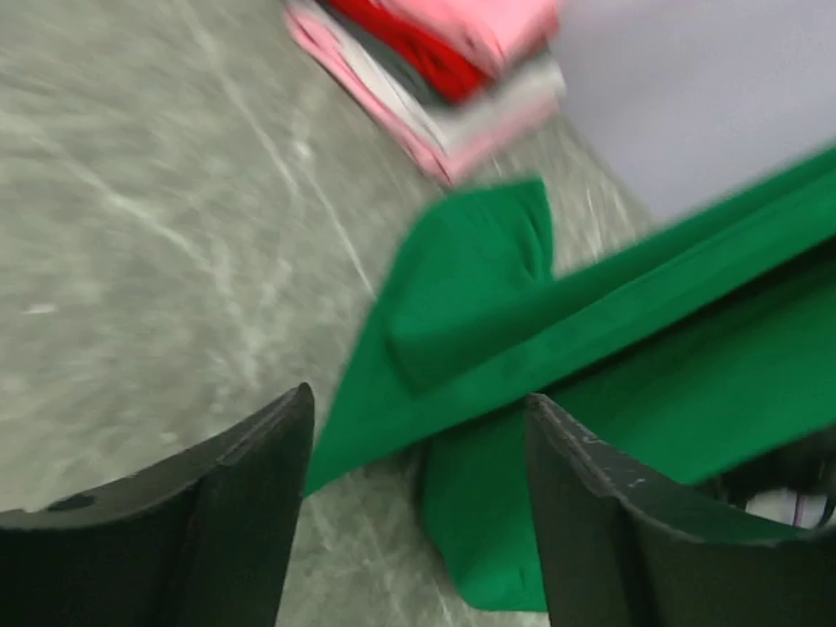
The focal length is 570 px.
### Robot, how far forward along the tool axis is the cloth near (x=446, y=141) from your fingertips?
0.382 meters

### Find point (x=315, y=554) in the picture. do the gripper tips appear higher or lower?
higher

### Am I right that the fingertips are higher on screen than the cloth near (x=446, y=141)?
no

